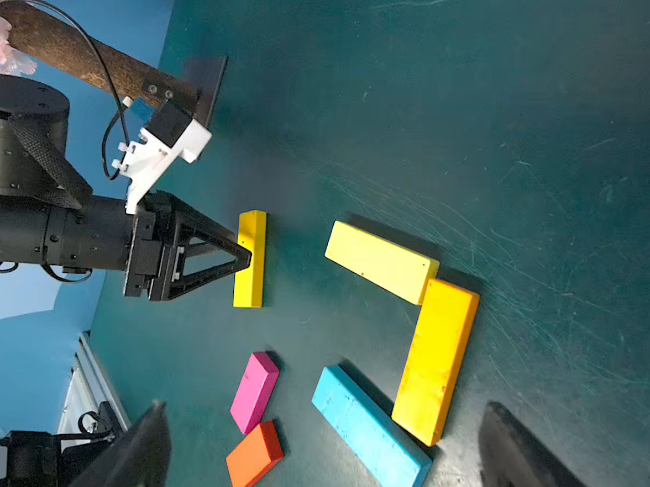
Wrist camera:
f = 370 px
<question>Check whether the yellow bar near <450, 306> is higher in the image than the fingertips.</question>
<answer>yes</answer>
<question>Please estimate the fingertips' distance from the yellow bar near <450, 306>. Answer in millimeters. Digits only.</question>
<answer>153</answer>
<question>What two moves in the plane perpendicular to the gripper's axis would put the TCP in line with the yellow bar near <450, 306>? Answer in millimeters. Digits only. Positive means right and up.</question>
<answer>80, -51</answer>
